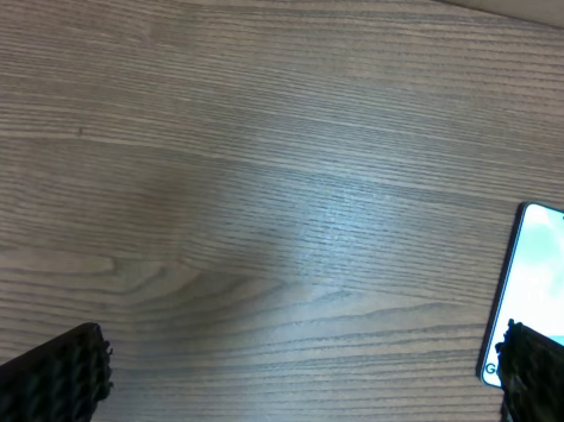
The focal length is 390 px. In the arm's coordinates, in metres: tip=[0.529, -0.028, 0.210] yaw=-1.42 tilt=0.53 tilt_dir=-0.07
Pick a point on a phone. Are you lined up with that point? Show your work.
Phone: at (556, 239)
Where the gripper would land: (257, 266)
Gap right in the image ≈ 0.254 m
Gap up in the image ≈ 0.024 m
Image right, in the arm's axes = (cos(yaw), sin(yaw)) = (cos(-1.42), sin(-1.42)) = (0.150, -0.989)
Image up, in the arm's axes = (-sin(yaw), cos(yaw)) = (0.989, 0.150)
Move = gap right · image right + gap up · image up = 0.254 · (0.150, -0.989) + 0.024 · (0.989, 0.150) = (0.062, -0.248) m
Goal = tip + move = (0.529, -0.028) + (0.062, -0.248) = (0.591, -0.276) m
Distance to move = √(0.062² + (-0.248)²) = 0.256 m
Lined up (within 0.02 m)? 0.256 ≥ 0.02, so no
